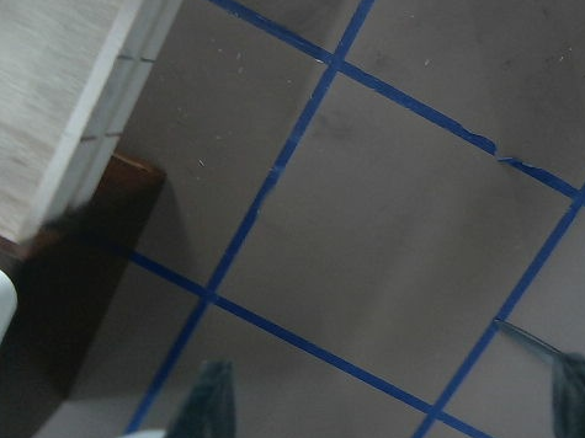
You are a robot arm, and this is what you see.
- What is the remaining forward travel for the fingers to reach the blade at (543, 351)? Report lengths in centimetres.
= 34.0
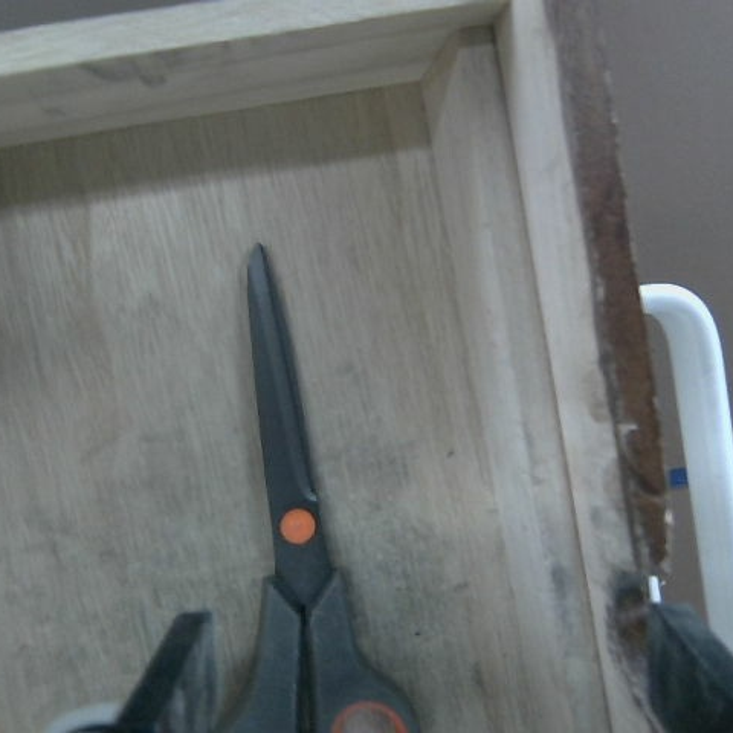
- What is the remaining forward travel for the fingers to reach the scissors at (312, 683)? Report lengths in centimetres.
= 4.0
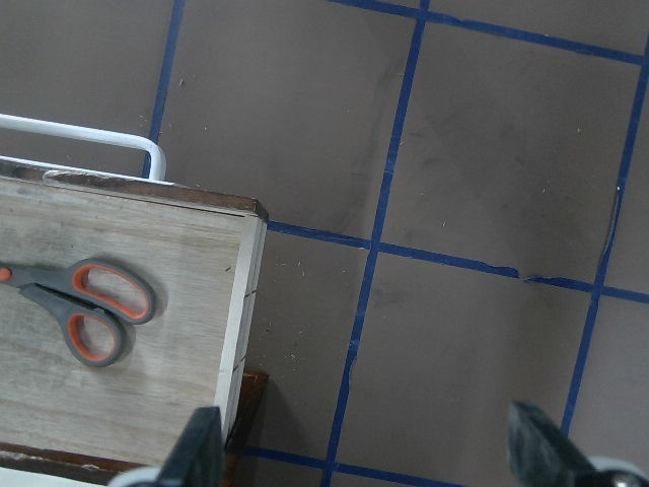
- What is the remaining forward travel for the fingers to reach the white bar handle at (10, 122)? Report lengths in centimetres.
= 18.7
